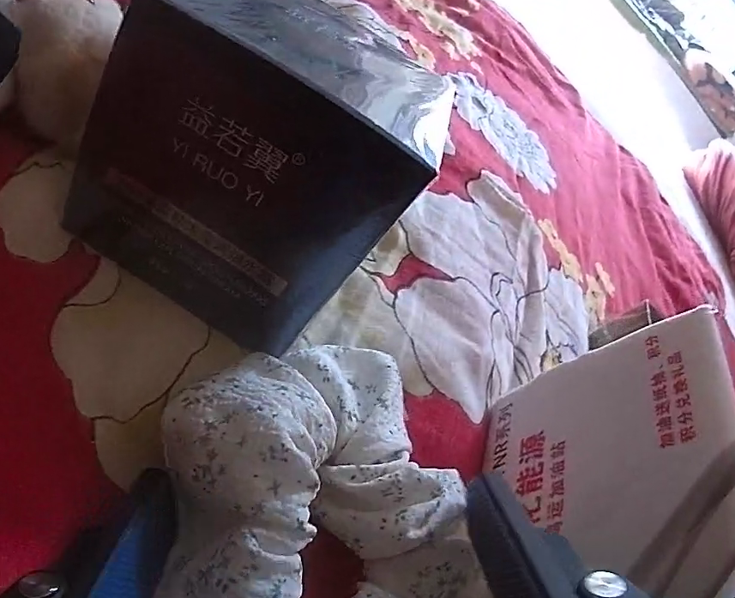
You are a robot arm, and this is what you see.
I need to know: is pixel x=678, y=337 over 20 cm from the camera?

no

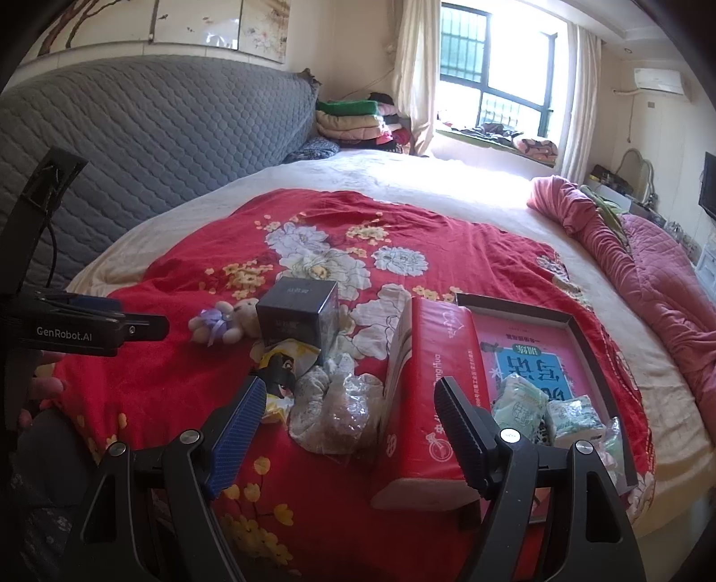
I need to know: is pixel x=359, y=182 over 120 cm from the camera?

no

